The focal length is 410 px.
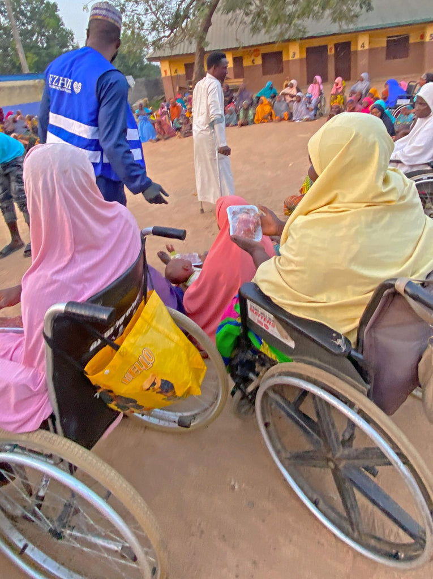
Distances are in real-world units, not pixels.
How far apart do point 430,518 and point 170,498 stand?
1034 millimetres

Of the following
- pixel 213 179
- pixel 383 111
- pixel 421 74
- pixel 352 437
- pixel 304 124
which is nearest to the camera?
pixel 352 437

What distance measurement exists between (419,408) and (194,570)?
51.2 inches

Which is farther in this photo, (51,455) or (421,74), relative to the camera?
(421,74)

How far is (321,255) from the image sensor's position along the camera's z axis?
1.38m

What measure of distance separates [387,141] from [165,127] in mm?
11625

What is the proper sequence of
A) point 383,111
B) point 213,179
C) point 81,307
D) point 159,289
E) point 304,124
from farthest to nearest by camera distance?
point 304,124 > point 383,111 > point 213,179 > point 159,289 > point 81,307

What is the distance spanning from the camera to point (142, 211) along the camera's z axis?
568cm

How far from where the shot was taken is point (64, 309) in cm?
110

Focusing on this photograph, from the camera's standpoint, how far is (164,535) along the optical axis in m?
1.63

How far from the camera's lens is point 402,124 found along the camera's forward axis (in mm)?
6340

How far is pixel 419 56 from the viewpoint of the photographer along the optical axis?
17641 mm

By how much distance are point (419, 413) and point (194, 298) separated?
1289 mm

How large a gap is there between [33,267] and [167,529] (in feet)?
3.85

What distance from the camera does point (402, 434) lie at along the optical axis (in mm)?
1212

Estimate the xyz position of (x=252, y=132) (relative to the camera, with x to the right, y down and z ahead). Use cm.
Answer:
(93, -402, 1040)

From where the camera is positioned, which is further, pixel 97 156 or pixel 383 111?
pixel 383 111

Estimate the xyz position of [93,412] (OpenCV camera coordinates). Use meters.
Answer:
(-0.44, 0.44, 1.44)

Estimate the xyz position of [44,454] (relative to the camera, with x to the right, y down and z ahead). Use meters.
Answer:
(-0.54, 0.52, 1.29)

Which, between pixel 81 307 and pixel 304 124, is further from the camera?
pixel 304 124

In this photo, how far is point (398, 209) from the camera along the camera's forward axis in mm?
1434

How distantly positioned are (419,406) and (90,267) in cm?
175

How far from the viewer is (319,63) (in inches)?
744
